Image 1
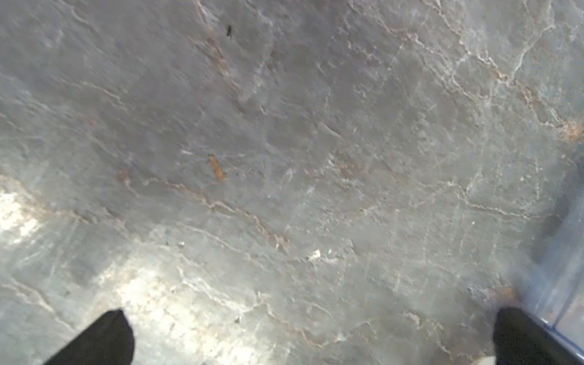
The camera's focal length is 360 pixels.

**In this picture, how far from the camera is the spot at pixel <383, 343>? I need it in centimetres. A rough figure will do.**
20cm.

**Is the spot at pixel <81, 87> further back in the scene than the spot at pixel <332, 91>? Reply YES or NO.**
NO.

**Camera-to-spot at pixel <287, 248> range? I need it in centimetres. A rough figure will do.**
17cm.

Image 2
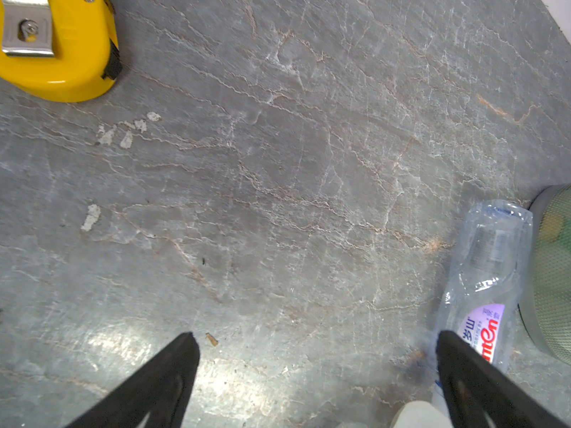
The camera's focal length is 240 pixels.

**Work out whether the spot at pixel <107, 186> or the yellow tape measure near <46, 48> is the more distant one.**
The spot at pixel <107, 186>.

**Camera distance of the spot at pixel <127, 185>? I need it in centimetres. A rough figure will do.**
16cm.

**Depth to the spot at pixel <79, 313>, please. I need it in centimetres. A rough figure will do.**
15cm.

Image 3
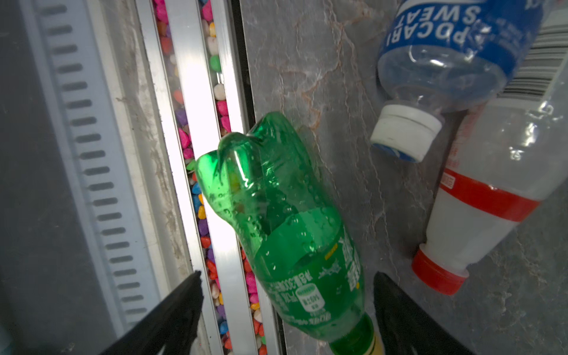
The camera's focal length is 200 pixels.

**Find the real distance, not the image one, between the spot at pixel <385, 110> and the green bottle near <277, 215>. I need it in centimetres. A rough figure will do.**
8cm.

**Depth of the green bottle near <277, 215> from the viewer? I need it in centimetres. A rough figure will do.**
10cm.

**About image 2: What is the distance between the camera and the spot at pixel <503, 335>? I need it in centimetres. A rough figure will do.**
18cm.

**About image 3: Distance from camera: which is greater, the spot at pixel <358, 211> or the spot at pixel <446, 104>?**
The spot at pixel <358, 211>.

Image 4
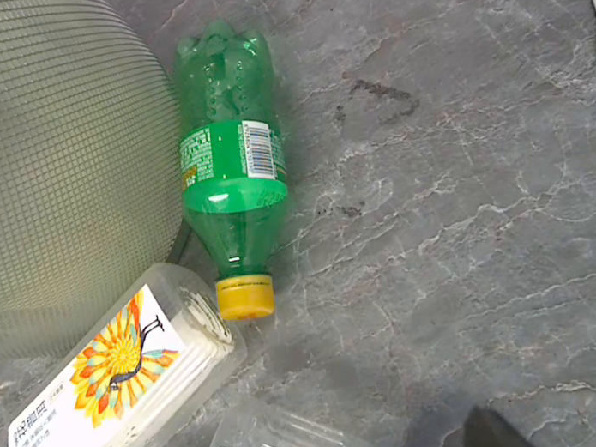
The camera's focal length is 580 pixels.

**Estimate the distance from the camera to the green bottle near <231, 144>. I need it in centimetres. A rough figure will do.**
31cm.

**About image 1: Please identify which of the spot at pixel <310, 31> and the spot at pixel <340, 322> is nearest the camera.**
The spot at pixel <310, 31>.

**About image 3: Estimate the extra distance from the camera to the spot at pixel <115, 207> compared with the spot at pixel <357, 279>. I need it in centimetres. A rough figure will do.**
4cm.

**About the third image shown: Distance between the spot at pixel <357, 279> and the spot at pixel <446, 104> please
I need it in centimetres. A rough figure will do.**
10cm.

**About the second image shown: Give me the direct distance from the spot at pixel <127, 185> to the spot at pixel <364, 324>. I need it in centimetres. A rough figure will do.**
20cm.

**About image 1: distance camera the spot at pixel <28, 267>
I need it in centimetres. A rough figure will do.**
13cm.

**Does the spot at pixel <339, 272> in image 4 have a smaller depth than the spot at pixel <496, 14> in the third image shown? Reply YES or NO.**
NO.

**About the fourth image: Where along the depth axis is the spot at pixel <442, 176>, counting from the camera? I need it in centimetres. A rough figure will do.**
34cm.

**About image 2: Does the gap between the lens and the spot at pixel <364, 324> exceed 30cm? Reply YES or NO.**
NO.

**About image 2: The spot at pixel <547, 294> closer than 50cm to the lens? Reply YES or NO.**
YES.

